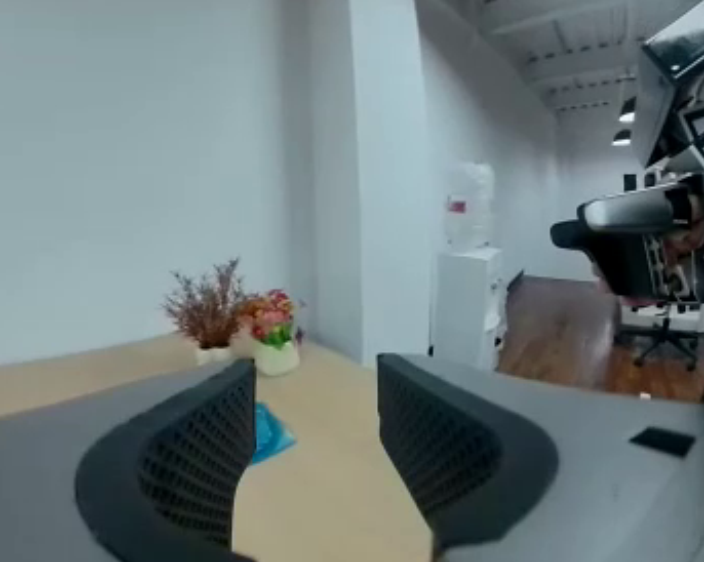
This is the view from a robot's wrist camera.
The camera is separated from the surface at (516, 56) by 300.8 cm.
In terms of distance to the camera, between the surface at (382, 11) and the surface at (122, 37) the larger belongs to the surface at (382, 11).
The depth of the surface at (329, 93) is 107.7 cm.
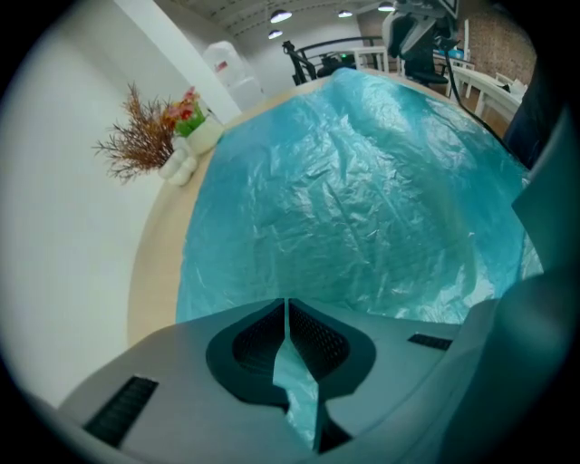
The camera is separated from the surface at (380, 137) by 13.7 cm.
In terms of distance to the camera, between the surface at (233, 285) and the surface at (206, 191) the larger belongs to the surface at (206, 191).
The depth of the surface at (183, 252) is 19.8 cm.
